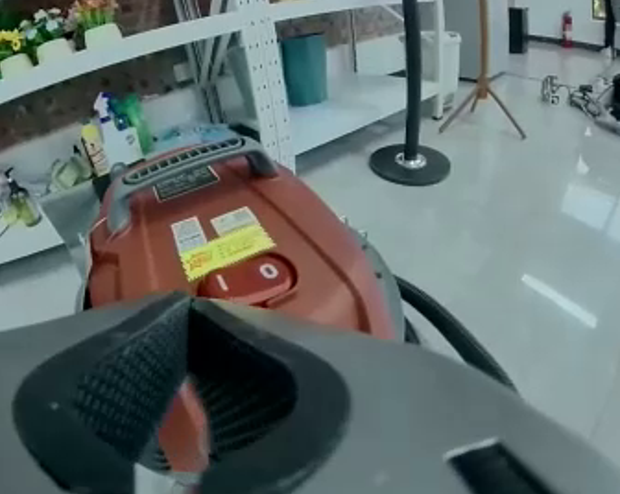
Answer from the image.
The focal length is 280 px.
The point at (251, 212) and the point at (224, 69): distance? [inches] roughly 50.6 inches
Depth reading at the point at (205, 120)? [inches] roughly 46.9 inches
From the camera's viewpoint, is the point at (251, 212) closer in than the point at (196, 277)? no
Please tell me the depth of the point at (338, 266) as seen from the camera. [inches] roughly 7.1 inches
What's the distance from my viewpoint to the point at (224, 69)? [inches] roughly 44.4 inches
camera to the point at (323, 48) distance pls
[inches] roughly 38.9 inches
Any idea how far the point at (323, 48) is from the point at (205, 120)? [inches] roughly 25.8 inches
